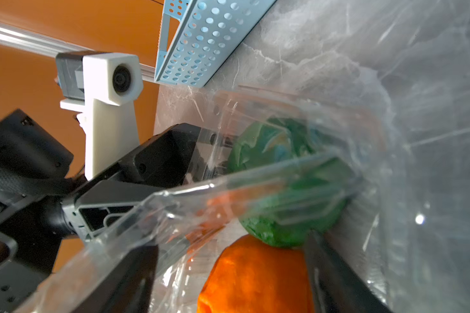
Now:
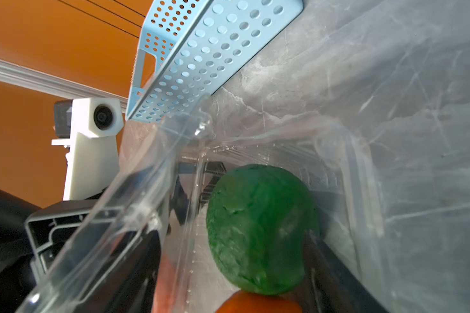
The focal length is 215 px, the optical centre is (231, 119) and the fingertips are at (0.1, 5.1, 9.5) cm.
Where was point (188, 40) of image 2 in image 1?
out of view
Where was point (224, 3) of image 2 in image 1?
out of view
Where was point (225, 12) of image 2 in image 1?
out of view
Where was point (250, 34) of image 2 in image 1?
out of view
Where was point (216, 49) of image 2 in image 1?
out of view
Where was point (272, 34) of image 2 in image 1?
out of view
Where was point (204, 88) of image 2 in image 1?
[225, 44]
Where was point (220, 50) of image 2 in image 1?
out of view
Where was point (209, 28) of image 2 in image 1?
out of view
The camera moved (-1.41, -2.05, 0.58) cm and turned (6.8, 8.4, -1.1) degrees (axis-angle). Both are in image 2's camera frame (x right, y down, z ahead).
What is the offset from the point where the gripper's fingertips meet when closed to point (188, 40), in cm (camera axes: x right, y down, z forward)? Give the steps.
Same point in image 1: out of view, so can't triangulate
Estimated depth: about 21.2 cm
Right of the camera: about -4.2 cm
Down from the camera: about -7.3 cm
Offset = (right, down, depth) - fingertips = (-4.2, -7.3, 21.2) - (0.1, 5.1, 9.5) = (-4.3, -12.4, 11.7) cm
If I closed now, would that point be between the fingertips? no
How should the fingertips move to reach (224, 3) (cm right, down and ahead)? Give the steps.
Same point in image 1: out of view, so can't triangulate
Estimated depth: about 18.4 cm
Right of the camera: about -0.7 cm
Down from the camera: about -9.3 cm
Offset = (right, down, depth) - fingertips = (-0.7, -9.3, 18.4) - (0.1, 5.1, 9.5) = (-0.8, -14.4, 8.9) cm
If I closed now, would that point be between the fingertips? no
